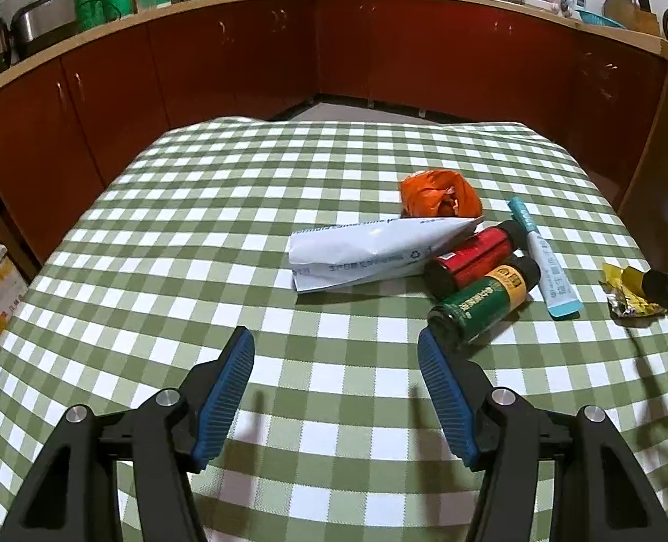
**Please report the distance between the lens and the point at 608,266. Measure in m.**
Approx. 0.163 metres

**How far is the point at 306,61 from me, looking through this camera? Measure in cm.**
Approx. 160.8 centimetres

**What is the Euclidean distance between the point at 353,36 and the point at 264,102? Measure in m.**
Approx. 0.646 metres

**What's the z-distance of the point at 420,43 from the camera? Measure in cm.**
Approx. 137.3 centimetres

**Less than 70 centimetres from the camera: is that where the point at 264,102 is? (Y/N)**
N

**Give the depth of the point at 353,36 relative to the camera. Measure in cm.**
Approx. 149.3 centimetres

